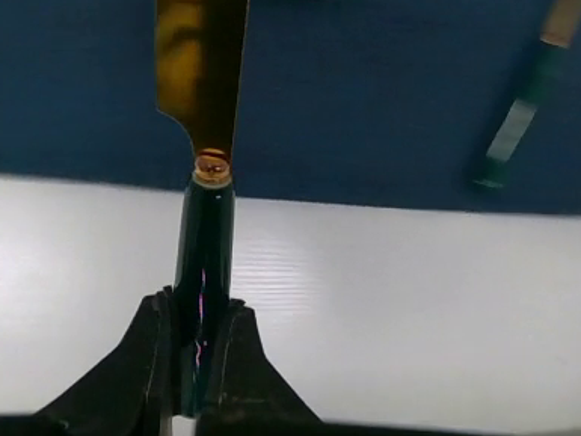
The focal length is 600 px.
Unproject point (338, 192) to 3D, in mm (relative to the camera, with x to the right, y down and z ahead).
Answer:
(25, -13, 320)

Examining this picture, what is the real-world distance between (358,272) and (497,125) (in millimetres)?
110

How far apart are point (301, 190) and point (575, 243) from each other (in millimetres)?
197

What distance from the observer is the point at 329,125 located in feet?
1.006

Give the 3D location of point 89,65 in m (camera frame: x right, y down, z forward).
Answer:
(-0.088, -0.067, 0.256)

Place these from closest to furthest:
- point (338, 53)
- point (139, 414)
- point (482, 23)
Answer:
1. point (139, 414)
2. point (338, 53)
3. point (482, 23)

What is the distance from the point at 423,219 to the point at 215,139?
0.782 feet

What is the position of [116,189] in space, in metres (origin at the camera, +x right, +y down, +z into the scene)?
(-0.084, -0.014, 0.280)

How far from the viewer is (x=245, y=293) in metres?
0.323

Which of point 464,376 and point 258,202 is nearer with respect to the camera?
point 258,202

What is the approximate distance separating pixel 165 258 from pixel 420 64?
6.43 inches

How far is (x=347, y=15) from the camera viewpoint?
0.293 meters

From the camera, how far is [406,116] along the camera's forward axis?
12.64 inches

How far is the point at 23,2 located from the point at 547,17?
0.860ft

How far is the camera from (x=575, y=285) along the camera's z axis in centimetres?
41.0

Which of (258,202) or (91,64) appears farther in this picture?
(258,202)

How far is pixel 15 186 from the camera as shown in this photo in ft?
0.860

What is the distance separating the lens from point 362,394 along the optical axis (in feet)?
1.236

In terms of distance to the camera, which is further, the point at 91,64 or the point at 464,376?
the point at 464,376

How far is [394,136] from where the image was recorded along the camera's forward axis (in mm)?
322

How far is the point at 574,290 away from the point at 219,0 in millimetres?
368

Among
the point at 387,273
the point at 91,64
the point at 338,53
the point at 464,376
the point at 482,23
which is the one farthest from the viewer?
the point at 464,376

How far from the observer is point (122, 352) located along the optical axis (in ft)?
0.342
